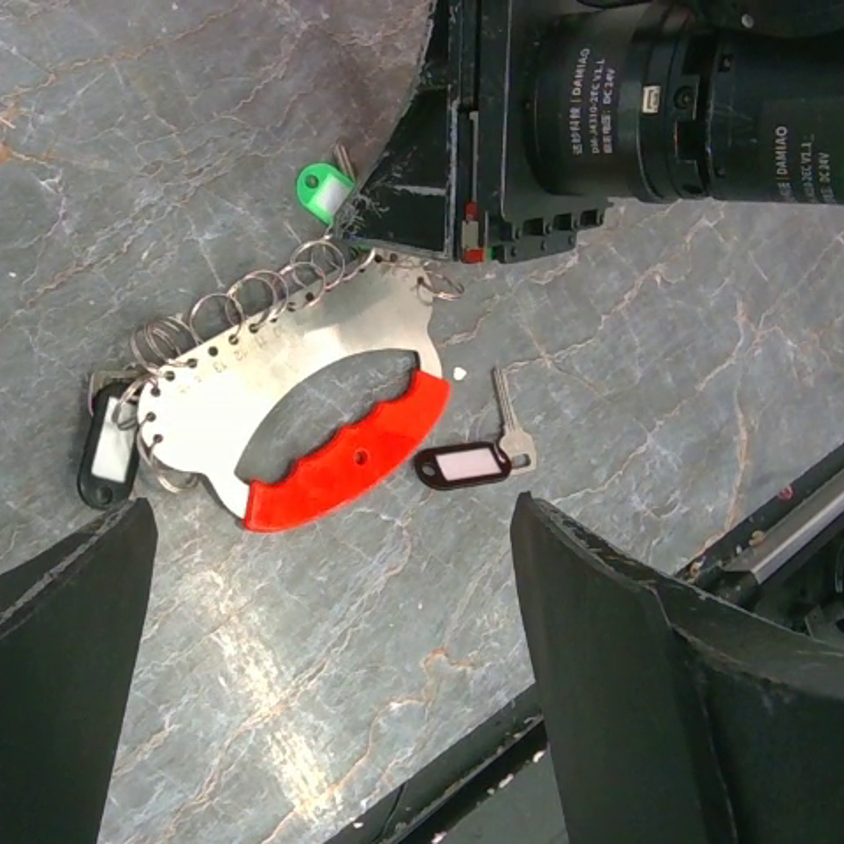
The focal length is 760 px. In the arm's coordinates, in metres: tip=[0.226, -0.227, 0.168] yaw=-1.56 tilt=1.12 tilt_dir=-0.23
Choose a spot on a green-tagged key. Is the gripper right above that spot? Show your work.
Green-tagged key: at (322, 189)
Where the gripper would land: (149, 543)
Offset right in the picture ≈ 0.066 m
Offset up in the picture ≈ 0.155 m
Picture right, in the arm's axes = (cos(yaw), sin(yaw)) = (cos(-1.56), sin(-1.56)) = (0.011, -1.000)
Picture up, in the arm's axes = (-sin(yaw), cos(yaw)) = (1.000, 0.011)
Move = offset right × picture right + offset up × picture up = 0.066 × (0.011, -1.000) + 0.155 × (1.000, 0.011) = (0.156, -0.064) m
New position = tip + move = (0.226, -0.227) + (0.156, -0.064) = (0.382, -0.291) m
Length of the move = √(0.156² + (-0.064)²) = 0.169 m
Lined up (within 0.02 m)? 0.169 ≥ 0.02, so no
